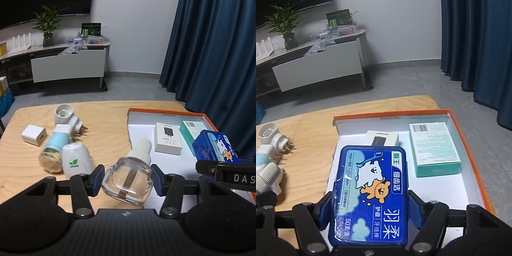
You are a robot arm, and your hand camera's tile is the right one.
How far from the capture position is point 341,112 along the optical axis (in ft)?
1.454

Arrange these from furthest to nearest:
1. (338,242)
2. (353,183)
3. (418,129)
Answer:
(418,129) → (353,183) → (338,242)

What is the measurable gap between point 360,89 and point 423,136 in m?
1.154

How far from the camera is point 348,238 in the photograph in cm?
9.4

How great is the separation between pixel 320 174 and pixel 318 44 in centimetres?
105.7

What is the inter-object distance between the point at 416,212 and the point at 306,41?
159.7cm

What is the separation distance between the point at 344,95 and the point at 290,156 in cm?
104.9

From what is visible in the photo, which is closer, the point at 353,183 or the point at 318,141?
the point at 353,183

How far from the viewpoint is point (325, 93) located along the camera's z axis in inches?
54.91

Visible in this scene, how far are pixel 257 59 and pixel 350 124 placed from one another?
55.97 inches

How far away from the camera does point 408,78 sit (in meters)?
1.487

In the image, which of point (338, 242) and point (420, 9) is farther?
point (420, 9)

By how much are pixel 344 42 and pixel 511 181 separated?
1.249 m

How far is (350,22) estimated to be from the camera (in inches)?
49.27

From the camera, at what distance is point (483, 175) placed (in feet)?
2.265

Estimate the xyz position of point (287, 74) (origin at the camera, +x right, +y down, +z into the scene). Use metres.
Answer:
(-0.632, -0.382, 1.064)

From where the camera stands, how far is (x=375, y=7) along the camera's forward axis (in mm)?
1273

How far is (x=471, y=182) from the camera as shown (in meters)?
0.225

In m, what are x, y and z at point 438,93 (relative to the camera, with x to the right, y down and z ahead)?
(0.398, -0.259, 1.268)

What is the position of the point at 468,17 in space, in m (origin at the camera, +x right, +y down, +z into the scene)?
(0.568, -0.753, 0.948)

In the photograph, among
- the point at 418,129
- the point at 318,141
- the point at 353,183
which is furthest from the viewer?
the point at 318,141

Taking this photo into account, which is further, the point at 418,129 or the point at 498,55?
the point at 498,55

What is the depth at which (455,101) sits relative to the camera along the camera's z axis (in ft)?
3.834
